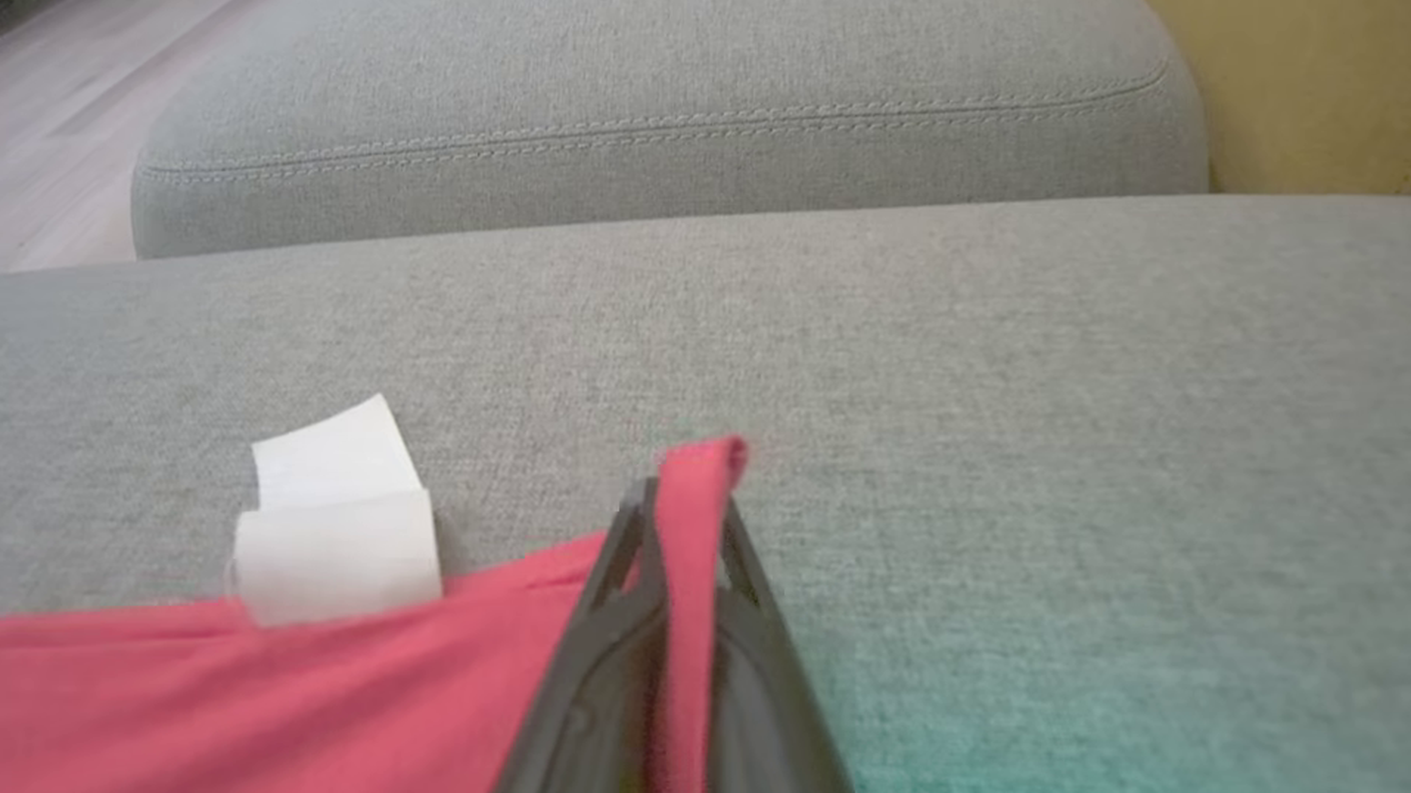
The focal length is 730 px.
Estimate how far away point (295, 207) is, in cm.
34.1
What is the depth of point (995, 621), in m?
0.097
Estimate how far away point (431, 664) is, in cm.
9.7
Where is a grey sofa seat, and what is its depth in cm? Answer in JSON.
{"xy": [702, 30], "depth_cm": 32.9}
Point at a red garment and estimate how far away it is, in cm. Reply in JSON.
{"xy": [158, 755], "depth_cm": 9.0}
